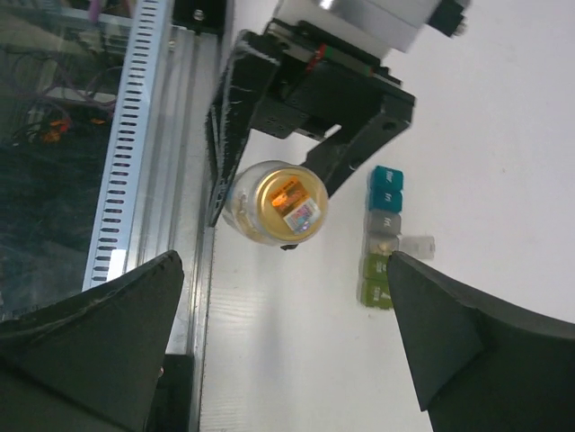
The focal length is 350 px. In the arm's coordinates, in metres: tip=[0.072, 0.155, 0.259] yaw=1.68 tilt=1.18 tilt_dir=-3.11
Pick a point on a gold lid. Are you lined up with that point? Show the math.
Gold lid: pixel (294, 179)
Going straight down, the gripper lands at: (244, 298)
Gap right in the image ≈ 0.007 m
Gap up in the image ≈ 0.042 m
Image right, in the arm's axes = (cos(yaw), sin(yaw)) = (cos(1.68), sin(1.68)) = (-0.109, 0.994)
Image up, in the arm's axes = (-sin(yaw), cos(yaw)) = (-0.994, -0.109)
Move = gap right × image right + gap up × image up = 0.007 × (-0.109, 0.994) + 0.042 × (-0.994, -0.109) = (-0.043, 0.002) m
Goal = tip + move = (0.072, 0.155) + (-0.043, 0.002) = (0.029, 0.157) m
Length of the move = √((-0.043)² + 0.002²) = 0.043 m
Lined up (within 0.02 m)? 0.043 ≥ 0.02, so no
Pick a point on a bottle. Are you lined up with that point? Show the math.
Bottle: pixel (276, 202)
Going straight down, the gripper lands at: (244, 298)
Gap right in the image ≈ -0.002 m
Gap up in the image ≈ 0.029 m
Image right, in the arm's axes = (cos(yaw), sin(yaw)) = (cos(1.68), sin(1.68)) = (-0.109, 0.994)
Image up, in the arm's axes = (-sin(yaw), cos(yaw)) = (-0.994, -0.109)
Move = gap right × image right + gap up × image up = -0.002 × (-0.109, 0.994) + 0.029 × (-0.994, -0.109) = (-0.029, -0.005) m
Goal = tip + move = (0.072, 0.155) + (-0.029, -0.005) = (0.043, 0.150) m
Length of the move = √((-0.029)² + (-0.005)²) = 0.029 m
Lined up (within 0.02 m)? 0.029 ≥ 0.02, so no
